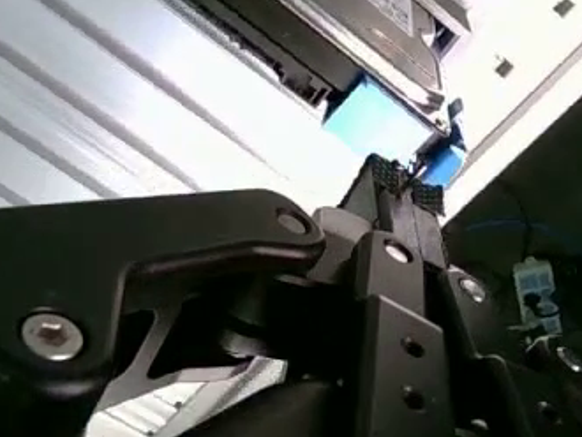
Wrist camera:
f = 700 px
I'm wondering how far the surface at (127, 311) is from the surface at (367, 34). 14.6cm
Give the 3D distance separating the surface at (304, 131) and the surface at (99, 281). 30.5cm
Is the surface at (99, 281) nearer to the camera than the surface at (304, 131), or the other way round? the surface at (99, 281)
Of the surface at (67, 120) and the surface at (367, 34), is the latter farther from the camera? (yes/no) no
